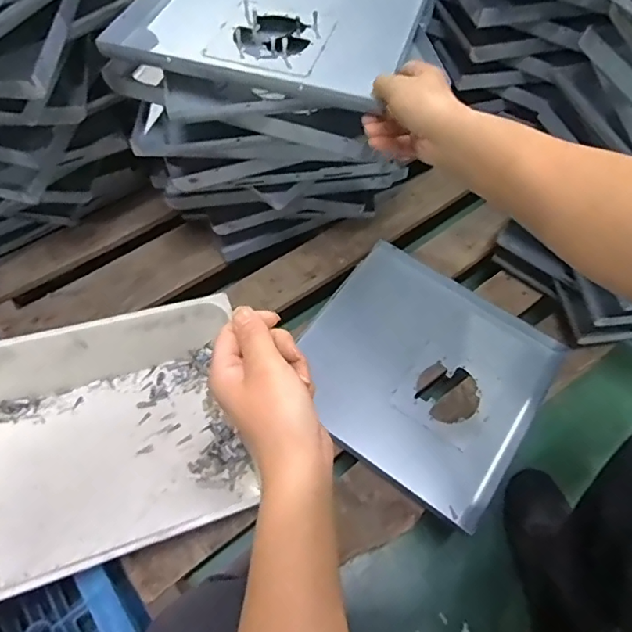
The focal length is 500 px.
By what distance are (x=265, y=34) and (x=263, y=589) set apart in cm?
60.3

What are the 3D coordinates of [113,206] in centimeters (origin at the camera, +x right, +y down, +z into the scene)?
(-33.4, -18.0, 82.8)

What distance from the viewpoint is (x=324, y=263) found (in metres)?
0.836

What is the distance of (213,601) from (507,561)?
0.537 meters

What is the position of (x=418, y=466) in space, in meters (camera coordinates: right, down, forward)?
(0.145, 0.213, 0.711)

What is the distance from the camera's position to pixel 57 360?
643 millimetres

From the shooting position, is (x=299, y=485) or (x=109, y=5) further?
(x=109, y=5)

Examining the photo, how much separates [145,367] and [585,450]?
71.7 centimetres

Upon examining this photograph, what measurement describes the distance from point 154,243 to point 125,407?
0.910 ft

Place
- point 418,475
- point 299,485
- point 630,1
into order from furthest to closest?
1. point 418,475
2. point 630,1
3. point 299,485

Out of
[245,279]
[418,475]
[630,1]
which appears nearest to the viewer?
[630,1]

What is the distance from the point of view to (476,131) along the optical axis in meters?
0.420

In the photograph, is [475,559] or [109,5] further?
[475,559]

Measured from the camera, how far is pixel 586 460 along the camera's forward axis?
826mm

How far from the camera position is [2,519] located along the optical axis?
58.1 cm

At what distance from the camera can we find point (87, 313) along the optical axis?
2.593ft

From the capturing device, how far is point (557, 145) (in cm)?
37.9

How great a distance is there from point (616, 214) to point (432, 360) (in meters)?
0.449

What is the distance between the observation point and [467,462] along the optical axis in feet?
2.262

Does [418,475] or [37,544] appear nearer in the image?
[37,544]

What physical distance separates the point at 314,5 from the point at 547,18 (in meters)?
0.333

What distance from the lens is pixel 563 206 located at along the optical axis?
14.83 inches

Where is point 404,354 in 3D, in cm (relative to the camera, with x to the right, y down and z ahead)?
(13.9, 6.1, 78.5)
